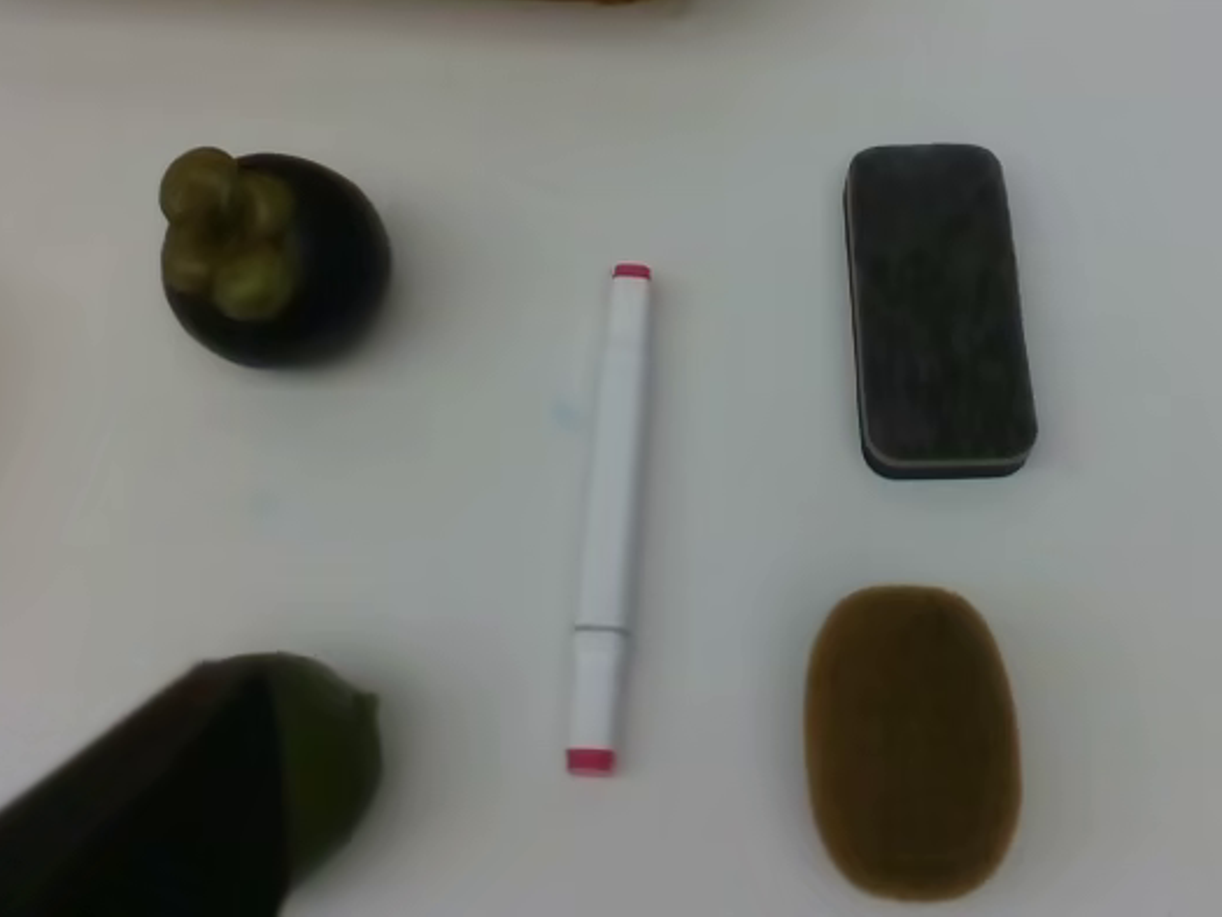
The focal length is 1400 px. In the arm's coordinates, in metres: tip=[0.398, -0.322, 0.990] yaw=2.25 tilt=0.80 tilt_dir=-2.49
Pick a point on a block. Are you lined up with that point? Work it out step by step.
Block: pixel (934, 306)
Spot straight below the gripper: (723, 900)
Error right in the picture ~ 0.066 m
Error up in the picture ~ 0.166 m
Picture right, in the arm's axes = (cos(yaw), sin(yaw)) = (cos(2.25), sin(2.25)) = (-0.628, 0.778)
Picture up, in the arm's axes = (-sin(yaw), cos(yaw)) = (-0.778, -0.628)
Move = error right * picture right + error up * picture up = 0.066 * (-0.628, 0.778) + 0.166 * (-0.778, -0.628) = (-0.171, -0.053) m
New position = tip + move = (0.398, -0.322) + (-0.171, -0.053) = (0.227, -0.375) m
Distance to move = sqrt((-0.171)**2 + (-0.053)**2) = 0.179 m
Lined up (within 0.02 m)? 0.179 >= 0.02, so no
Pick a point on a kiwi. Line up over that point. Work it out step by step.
Kiwi: pixel (911, 738)
Spot straight below the gripper: (723, 900)
Error right in the picture ~ 0.045 m
Error up in the picture ~ 0.034 m
Picture right, in the arm's axes = (cos(yaw), sin(yaw)) = (cos(2.25), sin(2.25)) = (-0.628, 0.778)
Picture up, in the arm's axes = (-sin(yaw), cos(yaw)) = (-0.778, -0.628)
Move = error right * picture right + error up * picture up = 0.045 * (-0.628, 0.778) + 0.034 * (-0.778, -0.628) = (-0.055, 0.014) m
New position = tip + move = (0.398, -0.322) + (-0.055, 0.014) = (0.343, -0.308) m
Distance to move = sqrt((-0.055)**2 + 0.014**2) = 0.057 m
Lined up to begin with (within 0.02 m)? 0.057 >= 0.02, so no
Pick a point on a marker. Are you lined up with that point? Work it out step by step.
Marker: pixel (604, 510)
Spot straight below the gripper: (723, 900)
Error right in the picture ~ -0.033 m
Error up in the picture ~ 0.104 m
Picture right, in the arm's axes = (cos(yaw), sin(yaw)) = (cos(2.25), sin(2.25)) = (-0.628, 0.778)
Picture up, in the arm's axes = (-sin(yaw), cos(yaw)) = (-0.778, -0.628)
Move = error right * picture right + error up * picture up = -0.033 * (-0.628, 0.778) + 0.104 * (-0.778, -0.628) = (-0.060, -0.091) m
New position = tip + move = (0.398, -0.322) + (-0.060, -0.091) = (0.338, -0.413) m
Distance to move = sqrt((-0.060)**2 + (-0.091)**2) = 0.109 m
Lined up (within 0.02 m)? 0.109 >= 0.02, so no
